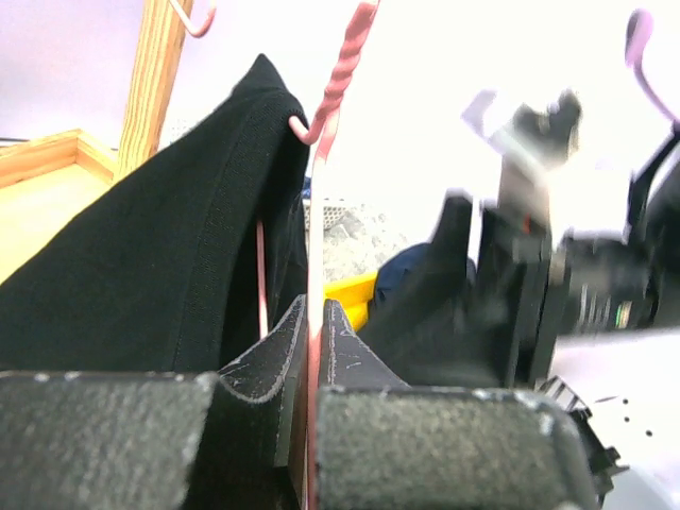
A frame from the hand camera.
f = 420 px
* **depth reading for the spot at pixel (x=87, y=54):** 0.598 m
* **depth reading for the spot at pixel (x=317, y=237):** 0.137 m
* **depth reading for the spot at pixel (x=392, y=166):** 0.961 m
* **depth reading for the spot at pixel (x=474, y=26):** 0.789 m
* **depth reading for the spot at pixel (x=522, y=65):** 0.744 m
